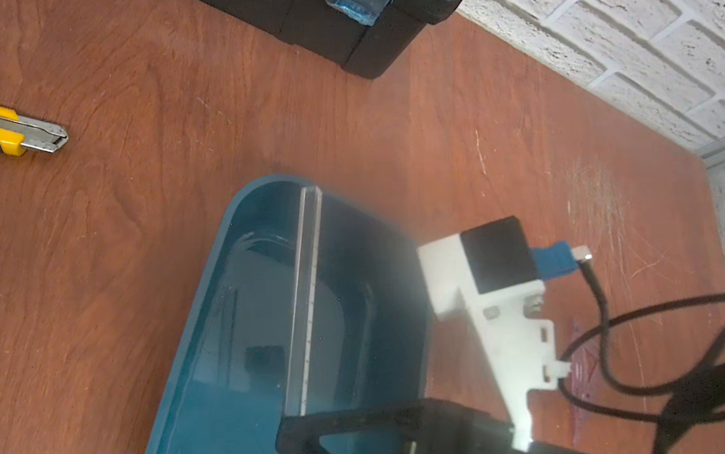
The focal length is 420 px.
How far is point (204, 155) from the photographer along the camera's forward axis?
0.338 meters

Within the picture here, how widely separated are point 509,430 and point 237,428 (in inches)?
7.52

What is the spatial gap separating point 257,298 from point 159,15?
24.7 cm

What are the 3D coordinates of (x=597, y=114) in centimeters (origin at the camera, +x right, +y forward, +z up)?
(33.3, 67.8, 14.6)

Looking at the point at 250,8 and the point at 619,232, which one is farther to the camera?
the point at 619,232

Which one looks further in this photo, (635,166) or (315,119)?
(635,166)

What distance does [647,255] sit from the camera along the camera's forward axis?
0.619 m

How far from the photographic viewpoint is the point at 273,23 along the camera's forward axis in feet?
1.333

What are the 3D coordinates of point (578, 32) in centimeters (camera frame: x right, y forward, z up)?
(29.9, 67.6, 25.3)

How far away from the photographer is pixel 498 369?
0.611 ft

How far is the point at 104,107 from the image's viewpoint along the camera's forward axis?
1.013 ft

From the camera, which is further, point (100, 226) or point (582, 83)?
point (582, 83)

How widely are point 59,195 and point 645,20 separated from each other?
74.6 cm

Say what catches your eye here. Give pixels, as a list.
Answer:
- straight ruler (301, 314)

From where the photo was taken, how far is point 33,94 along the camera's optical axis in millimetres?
285

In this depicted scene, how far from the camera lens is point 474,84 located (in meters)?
0.558

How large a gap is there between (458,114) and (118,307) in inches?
16.27

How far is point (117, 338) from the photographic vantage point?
0.256 m
